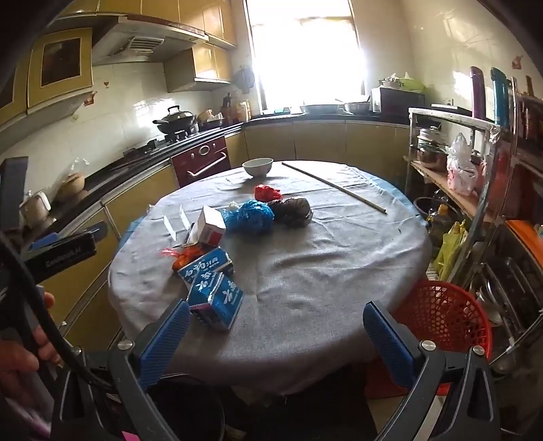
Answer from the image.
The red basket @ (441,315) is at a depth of 32.7 centimeters.
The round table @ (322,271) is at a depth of 34.0 centimeters.
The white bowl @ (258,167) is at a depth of 71.5 centimeters.
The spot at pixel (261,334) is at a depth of 25.9 centimeters.
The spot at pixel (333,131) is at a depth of 146.5 centimeters.
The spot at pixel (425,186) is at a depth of 105.3 centimeters.
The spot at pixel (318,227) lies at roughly 44.7 centimeters from the camera.
